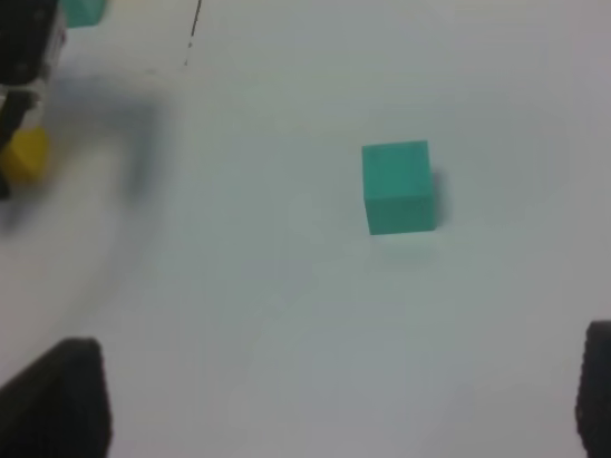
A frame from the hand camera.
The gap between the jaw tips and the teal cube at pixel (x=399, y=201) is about 27.6 centimeters.
